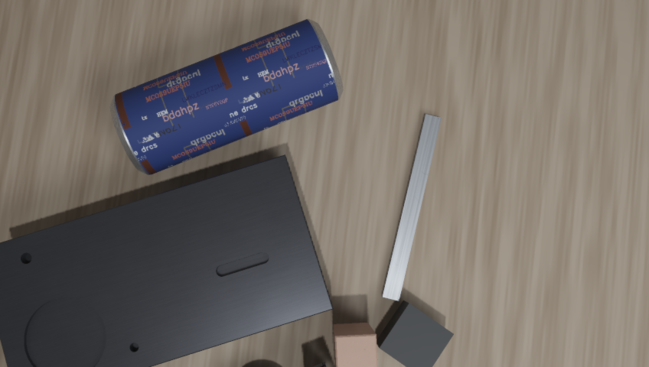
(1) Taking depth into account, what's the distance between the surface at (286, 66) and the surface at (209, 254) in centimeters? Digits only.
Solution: 11.7
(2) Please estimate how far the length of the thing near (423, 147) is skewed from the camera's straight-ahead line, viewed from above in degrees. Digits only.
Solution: 13
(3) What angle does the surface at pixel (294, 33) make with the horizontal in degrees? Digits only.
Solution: 38
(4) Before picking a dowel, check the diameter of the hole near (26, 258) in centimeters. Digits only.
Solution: 0.6
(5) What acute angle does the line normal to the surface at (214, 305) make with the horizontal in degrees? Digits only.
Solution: 90
